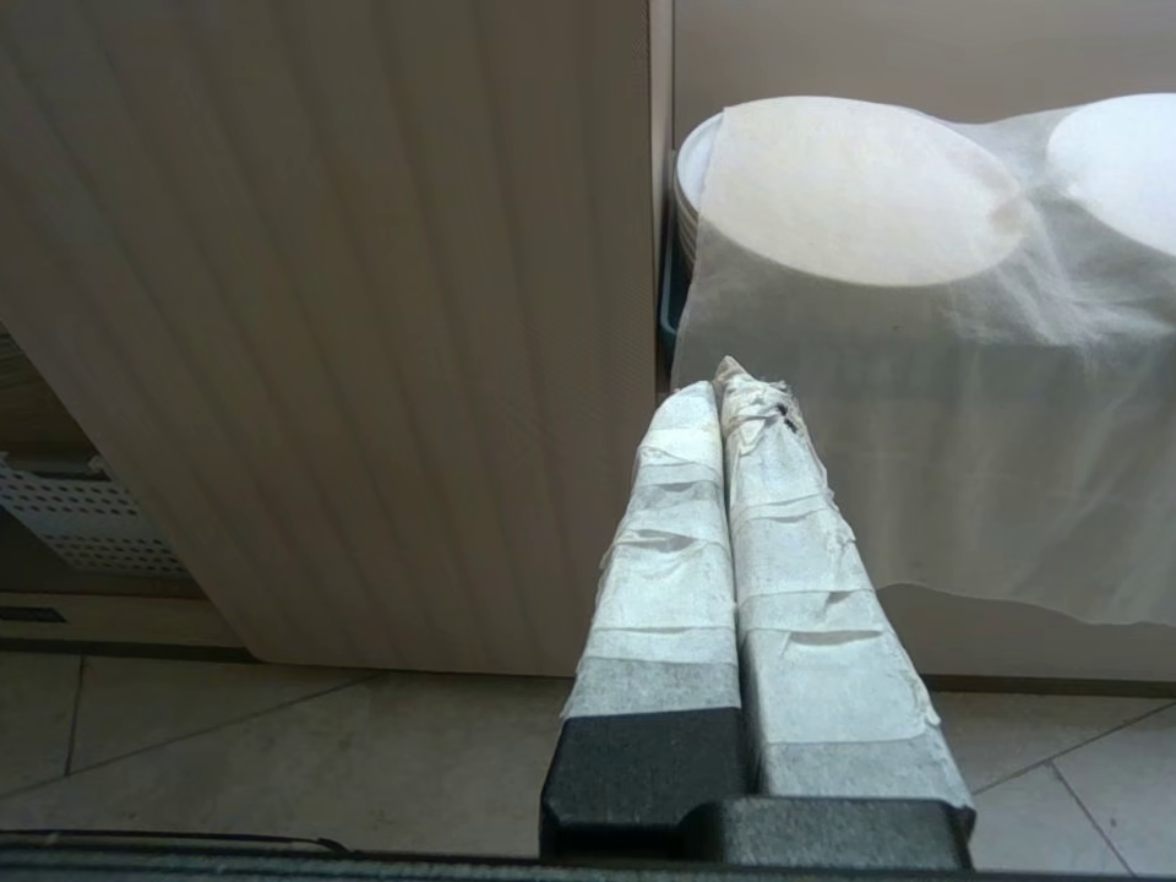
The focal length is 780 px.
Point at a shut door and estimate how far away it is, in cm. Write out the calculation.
Location: (333, 306)
Edges: (15, 337), (651, 337)
Size in the image = 651 − 15 = 636 px
True size ≈ 39.5 cm
Distance = focal length × true size ÷ size in the image = 780 × 39.5 ÷ 636 = 48.4 cm
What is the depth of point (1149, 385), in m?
0.470
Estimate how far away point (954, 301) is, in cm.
45.2
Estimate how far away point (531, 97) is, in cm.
35.1
